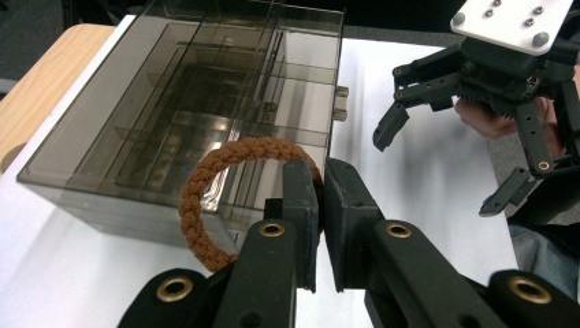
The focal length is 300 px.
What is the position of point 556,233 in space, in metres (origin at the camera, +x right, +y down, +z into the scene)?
(0.352, 0.091, 0.390)

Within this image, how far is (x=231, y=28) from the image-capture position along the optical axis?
1.068ft

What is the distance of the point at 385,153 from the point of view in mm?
323

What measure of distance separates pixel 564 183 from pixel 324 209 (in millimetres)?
506

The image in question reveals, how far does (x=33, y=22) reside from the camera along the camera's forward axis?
5.234ft

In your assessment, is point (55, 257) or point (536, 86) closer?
point (536, 86)

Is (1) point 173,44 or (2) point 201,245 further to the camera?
(1) point 173,44

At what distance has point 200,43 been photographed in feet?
1.08

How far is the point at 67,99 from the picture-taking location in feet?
1.20

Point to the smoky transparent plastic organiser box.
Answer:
(170, 123)

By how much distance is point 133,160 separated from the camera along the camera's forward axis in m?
0.29

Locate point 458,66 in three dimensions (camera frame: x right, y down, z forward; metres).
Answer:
(0.136, -0.079, 0.238)

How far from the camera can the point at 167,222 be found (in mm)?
203

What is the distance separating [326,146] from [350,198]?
14.1cm

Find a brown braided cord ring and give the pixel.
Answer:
[207, 198]

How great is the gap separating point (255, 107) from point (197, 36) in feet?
0.45

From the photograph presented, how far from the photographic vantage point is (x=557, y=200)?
1.465 ft

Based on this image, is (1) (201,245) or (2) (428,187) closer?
(1) (201,245)

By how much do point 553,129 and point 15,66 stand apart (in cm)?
198.8
